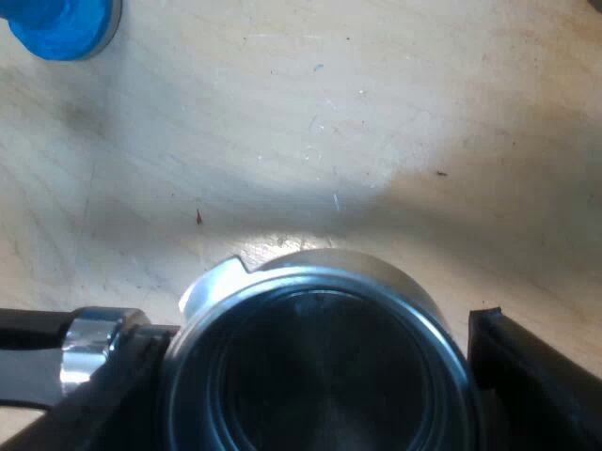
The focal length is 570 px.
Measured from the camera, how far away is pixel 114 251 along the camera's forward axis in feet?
0.854

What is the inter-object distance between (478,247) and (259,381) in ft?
0.394

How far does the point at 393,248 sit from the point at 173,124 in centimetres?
10.5

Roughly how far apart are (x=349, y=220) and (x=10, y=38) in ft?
0.562

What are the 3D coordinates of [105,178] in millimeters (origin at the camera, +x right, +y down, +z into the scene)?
(-90, -25, 255)

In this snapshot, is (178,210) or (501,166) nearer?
(501,166)

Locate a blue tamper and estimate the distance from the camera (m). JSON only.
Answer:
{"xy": [61, 24], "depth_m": 0.226}

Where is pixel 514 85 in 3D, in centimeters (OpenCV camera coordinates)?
(7.1, -5.3, 20.2)

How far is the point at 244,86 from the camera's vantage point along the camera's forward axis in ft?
0.755

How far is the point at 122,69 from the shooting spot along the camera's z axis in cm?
24.4

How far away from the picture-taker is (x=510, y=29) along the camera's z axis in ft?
0.655

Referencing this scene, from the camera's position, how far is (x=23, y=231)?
27.2 centimetres

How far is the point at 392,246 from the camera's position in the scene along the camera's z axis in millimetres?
224

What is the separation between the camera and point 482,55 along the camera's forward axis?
8.02 inches

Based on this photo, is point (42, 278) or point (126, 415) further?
point (42, 278)

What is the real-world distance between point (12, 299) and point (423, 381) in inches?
9.11

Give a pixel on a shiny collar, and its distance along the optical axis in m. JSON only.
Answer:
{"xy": [89, 347], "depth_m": 0.131}

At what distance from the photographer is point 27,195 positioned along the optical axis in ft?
0.878
